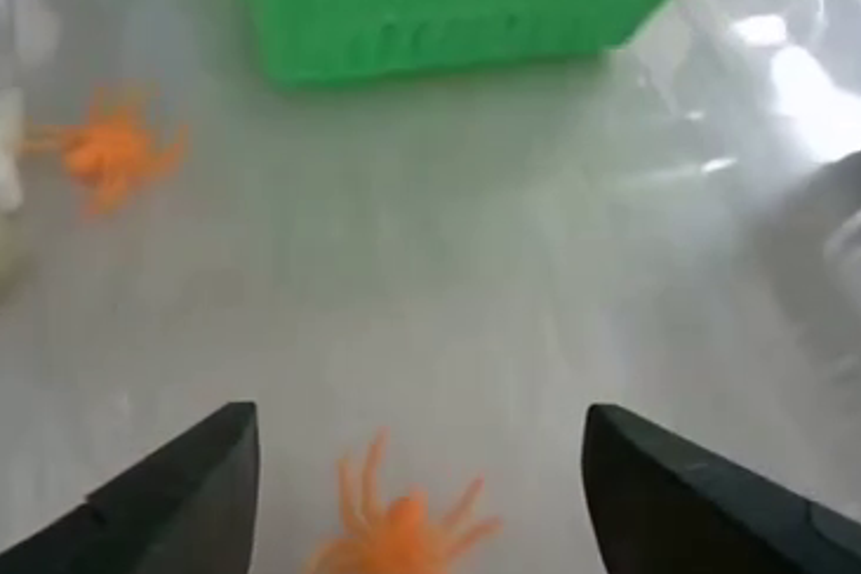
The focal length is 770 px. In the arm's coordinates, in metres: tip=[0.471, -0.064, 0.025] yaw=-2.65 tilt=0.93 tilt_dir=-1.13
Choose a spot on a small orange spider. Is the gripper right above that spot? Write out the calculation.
Small orange spider: pixel (396, 554)
Spot straight below the gripper: (419, 505)
Error right in the picture ≈ -0.004 m
Error up in the picture ≈ -0.008 m
Picture right, in the arm's axes = (cos(yaw), sin(yaw)) = (cos(-2.65), sin(-2.65)) = (-0.882, -0.472)
Picture up, in the arm's axes = (-sin(yaw), cos(yaw)) = (0.472, -0.882)
Move = error right × picture right + error up × picture up = -0.004 × (-0.882, -0.472) + (-0.008) × (0.472, -0.882) = (0.000, 0.009) m
Goal = tip + move = (0.471, -0.064) + (0.000, 0.009) = (0.471, -0.055) m
Length of the move = √(0.000² + 0.009²) = 0.009 m
Lined up (within 0.02 m)? 0.009 < 0.02, so yes
